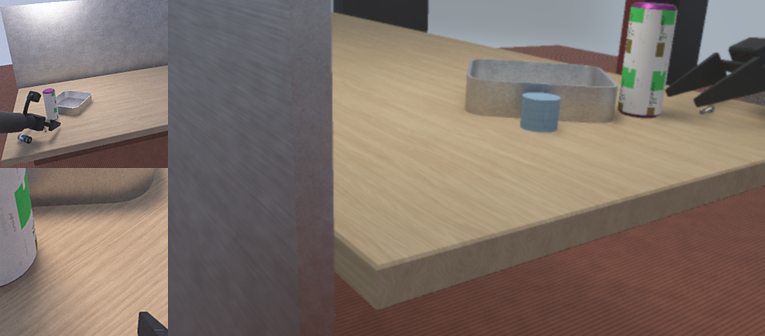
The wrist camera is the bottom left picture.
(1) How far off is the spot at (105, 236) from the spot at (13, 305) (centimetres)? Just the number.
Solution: 6.8
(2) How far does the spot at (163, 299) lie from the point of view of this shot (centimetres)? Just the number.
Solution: 18.8
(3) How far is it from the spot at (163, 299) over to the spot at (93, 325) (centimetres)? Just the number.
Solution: 3.8
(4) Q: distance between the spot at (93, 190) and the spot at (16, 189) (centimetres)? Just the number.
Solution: 7.9
